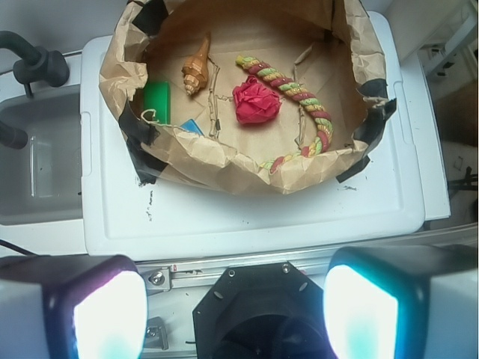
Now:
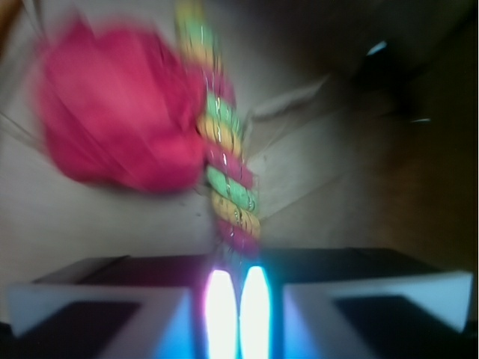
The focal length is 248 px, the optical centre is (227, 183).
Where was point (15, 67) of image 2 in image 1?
[215, 78]
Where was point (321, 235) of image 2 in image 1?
[336, 96]
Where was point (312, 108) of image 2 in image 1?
[314, 54]
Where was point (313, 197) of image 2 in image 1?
[327, 84]
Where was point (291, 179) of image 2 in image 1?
[316, 80]
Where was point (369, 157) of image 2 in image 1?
[342, 62]
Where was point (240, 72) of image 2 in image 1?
[285, 53]
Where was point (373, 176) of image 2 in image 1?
[346, 67]
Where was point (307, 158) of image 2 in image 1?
[319, 71]
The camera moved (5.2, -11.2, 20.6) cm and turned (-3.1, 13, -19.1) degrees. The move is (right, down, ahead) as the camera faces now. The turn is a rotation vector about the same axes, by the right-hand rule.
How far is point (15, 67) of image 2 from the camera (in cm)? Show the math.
In image 1: (215, 78)
Lens distortion: too large to triangulate
Depth by eye: about 9.2 cm
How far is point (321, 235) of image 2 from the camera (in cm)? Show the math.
In image 1: (336, 96)
Lens distortion: small
With the camera's turn undone = (336, 96) rotated by (3.1, -13, 19.1) degrees = (299, 118)
Disparity in y = 118 - 235 = -117 px
Pixels from centre = 118 - 183 = -65 px
Depth = (focal length * move down - pixels from centre * move ahead) / disparity = (248 * (-11.2) - (-65) * 20.6) / (-117) = (-2777.6 - (-1339)) / (-117) = -1438.6 / (-117) = 12.3 cm
